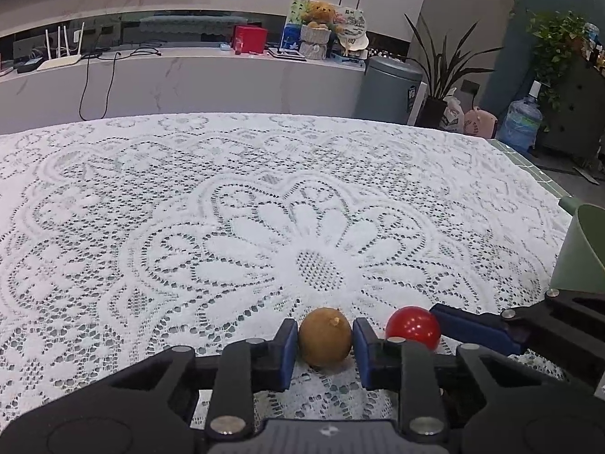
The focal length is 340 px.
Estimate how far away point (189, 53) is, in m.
1.153
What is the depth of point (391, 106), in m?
1.367
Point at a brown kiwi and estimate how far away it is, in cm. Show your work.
Location: (326, 337)
Endpoints: (323, 307), (326, 368)
Apparent size = sqrt((326 - 323)^2 + (368 - 307)^2) = 61 px
Physical size ≈ 2.7 cm
Depth = focal length * physical size / apparent size = 340 * 2.7 / 61 = 15.0 cm
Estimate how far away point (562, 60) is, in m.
1.789
